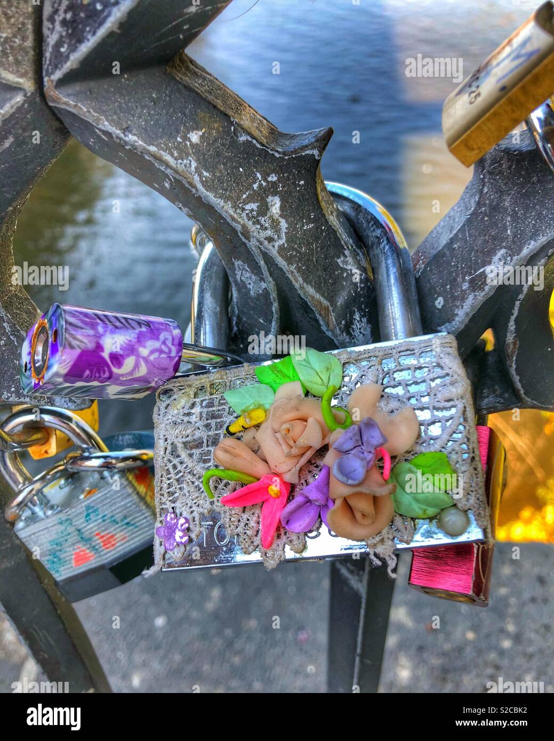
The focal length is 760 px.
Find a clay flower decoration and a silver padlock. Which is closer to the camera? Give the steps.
Clay flower decoration: pixel (359, 451), depth ≈ 14.8 cm
Silver padlock: pixel (379, 364), depth ≈ 16.9 cm
Depths: 14.8 < 16.9
Closer to the camera: clay flower decoration
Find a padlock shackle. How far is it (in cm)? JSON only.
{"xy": [384, 262], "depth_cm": 17.9}
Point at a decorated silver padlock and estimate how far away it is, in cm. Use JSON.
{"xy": [323, 438], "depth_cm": 16.0}
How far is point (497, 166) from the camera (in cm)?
16.2
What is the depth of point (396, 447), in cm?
15.6
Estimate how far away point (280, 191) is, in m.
0.163
